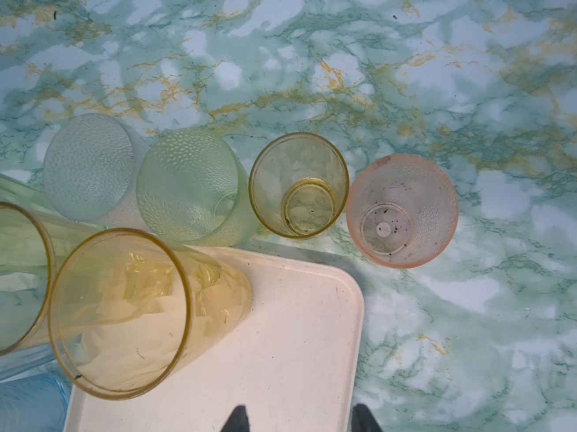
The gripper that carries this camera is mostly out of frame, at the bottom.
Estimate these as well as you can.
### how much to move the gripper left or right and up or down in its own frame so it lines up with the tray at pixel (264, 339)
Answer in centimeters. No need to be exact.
You'd move 3 centimeters to the left and 11 centimeters down.

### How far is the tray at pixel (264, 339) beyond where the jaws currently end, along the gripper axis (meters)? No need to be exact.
I'd say 0.16 meters.

